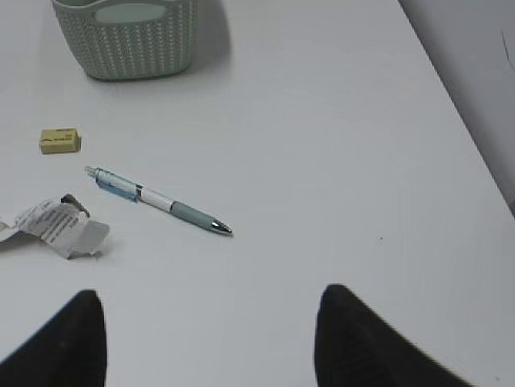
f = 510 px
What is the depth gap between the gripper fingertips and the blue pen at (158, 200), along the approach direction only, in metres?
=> 0.304 m
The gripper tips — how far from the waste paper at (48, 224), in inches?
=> 11.8 in
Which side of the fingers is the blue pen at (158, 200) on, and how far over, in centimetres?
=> 4.0 cm left
